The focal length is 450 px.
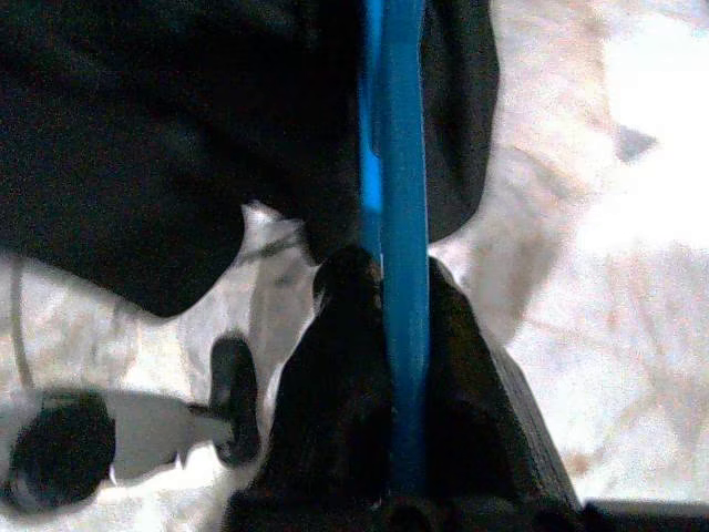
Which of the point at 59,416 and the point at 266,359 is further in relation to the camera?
the point at 266,359

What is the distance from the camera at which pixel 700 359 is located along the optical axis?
0.570 meters

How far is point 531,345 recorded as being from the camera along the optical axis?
0.611 metres

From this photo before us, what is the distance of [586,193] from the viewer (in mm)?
617

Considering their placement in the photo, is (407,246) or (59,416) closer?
(407,246)

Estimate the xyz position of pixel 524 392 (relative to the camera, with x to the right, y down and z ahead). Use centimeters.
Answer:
(2.4, 1.8, 6.3)

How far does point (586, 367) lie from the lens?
0.594 m

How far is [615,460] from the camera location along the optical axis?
576 mm

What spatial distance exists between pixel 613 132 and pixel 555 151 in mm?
80

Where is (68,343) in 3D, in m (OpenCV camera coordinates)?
(-0.489, 0.134, 0.756)

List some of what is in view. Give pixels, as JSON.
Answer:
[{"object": "blue hanger", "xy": [393, 166]}]

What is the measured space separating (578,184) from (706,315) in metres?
0.231

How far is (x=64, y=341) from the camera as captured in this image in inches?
29.87

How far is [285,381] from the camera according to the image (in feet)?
0.204

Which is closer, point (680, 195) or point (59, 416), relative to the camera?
point (59, 416)

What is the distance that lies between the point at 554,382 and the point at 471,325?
60.4 centimetres

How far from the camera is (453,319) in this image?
6.8 cm

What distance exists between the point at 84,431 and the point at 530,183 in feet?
1.954
